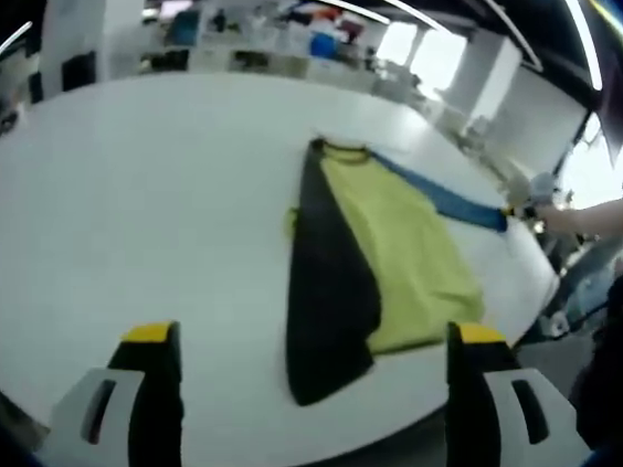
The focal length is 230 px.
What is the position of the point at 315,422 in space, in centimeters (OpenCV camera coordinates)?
(0.4, 17.6, 16.7)

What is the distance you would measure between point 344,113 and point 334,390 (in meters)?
0.75

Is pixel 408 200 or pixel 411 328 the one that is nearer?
pixel 411 328

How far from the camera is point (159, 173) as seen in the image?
320mm

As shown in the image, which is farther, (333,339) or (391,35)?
(391,35)

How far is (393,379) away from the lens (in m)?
0.21

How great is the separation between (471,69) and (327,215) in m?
4.91

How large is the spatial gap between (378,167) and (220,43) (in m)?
2.25

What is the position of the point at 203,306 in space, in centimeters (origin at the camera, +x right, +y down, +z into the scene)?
(-11.1, 7.6, 21.7)

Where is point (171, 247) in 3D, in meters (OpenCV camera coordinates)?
(-0.168, 0.018, 0.247)

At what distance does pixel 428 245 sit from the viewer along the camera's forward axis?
34.9 centimetres

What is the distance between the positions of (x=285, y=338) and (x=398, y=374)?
5.22 inches

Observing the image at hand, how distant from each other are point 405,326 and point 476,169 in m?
0.87

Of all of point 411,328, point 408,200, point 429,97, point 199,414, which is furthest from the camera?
point 429,97

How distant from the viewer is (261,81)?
2.534 feet

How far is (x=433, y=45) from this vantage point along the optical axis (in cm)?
392.3

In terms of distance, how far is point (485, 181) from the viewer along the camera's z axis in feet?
2.35

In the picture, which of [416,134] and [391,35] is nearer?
[416,134]

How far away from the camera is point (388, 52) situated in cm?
561.2

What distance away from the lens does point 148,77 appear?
64.2cm

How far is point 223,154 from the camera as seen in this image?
0.39 meters

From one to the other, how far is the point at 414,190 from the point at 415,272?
0.683 ft

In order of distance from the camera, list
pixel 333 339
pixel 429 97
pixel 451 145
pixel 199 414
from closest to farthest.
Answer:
1. pixel 199 414
2. pixel 333 339
3. pixel 451 145
4. pixel 429 97
